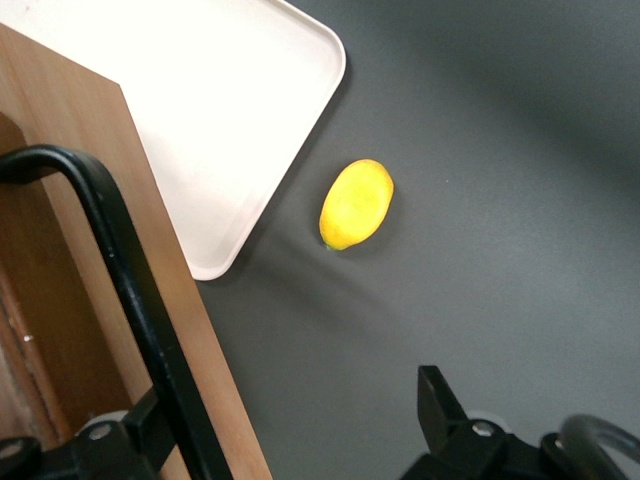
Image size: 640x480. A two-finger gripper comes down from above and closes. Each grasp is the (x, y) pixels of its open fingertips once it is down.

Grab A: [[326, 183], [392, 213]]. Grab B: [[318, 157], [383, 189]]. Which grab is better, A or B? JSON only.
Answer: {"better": "A", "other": "finger_hits_object"}

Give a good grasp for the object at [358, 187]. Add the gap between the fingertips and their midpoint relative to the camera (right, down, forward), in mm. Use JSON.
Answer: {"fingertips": [[320, 188], [391, 224]], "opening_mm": 74, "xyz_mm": [29, -32, 361]}

